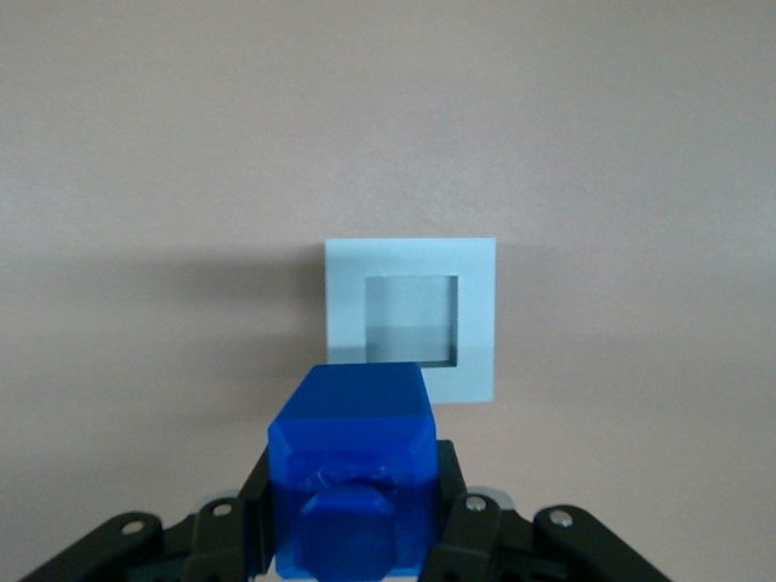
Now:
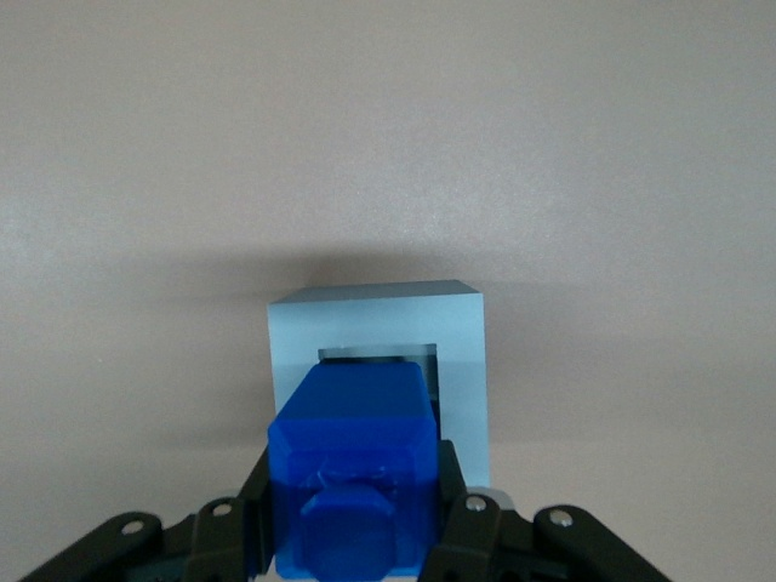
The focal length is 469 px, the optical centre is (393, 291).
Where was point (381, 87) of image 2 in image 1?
[405, 73]
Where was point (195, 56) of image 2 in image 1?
[247, 33]
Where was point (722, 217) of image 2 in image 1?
[670, 199]
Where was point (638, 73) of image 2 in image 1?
[612, 79]
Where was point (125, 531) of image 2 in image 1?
on the gripper
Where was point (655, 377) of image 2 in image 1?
[614, 327]
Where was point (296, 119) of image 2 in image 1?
[332, 94]
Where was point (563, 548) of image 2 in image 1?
on the gripper
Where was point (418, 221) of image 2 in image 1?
[431, 188]
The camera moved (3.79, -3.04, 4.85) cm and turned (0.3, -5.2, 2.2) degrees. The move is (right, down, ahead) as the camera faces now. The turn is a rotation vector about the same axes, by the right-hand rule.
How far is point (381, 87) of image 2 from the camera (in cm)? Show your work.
In image 1: (405, 73)
Lens distortion: small
Without the rotation = (405, 73) rotated by (-0.3, 5.2, -2.2) degrees = (439, 74)
Parallax in x = 439 - 381 = 58 px
Pixels from centre = 439 - 393 = 46 px
Depth = (focal length · move right - pixels from centre · move ahead) / parallax = (469 · 3.79 - 46 · 4.85) / 58 = (1777.51 - 223.1) / 58 = 1554.41 / 58 = 26.8 cm
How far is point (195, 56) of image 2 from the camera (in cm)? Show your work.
In image 1: (247, 33)
Lens distortion: small
Without the rotation = (247, 33) rotated by (-0.3, 5.2, -2.2) degrees = (283, 47)
Parallax in x = 283 - 195 = 88 px
Pixels from centre = 283 - 393 = -110 px
Depth = (focal length · move right - pixels from centre · move ahead) / parallax = (469 · 3.79 - (-110) · 4.85) / 88 = (1777.51 - (-533.5)) / 88 = 2311.01 / 88 = 26.3 cm
